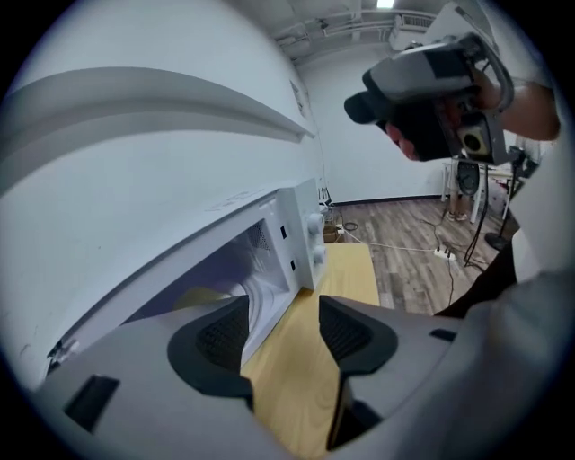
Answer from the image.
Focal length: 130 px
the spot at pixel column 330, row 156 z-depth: 94.8 in.
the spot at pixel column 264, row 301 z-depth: 10.5 in.
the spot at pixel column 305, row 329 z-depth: 9.5 in.
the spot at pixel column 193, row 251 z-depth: 4.7 in.
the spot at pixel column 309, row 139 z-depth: 83.8 in.
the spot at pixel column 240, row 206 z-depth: 6.4 in.
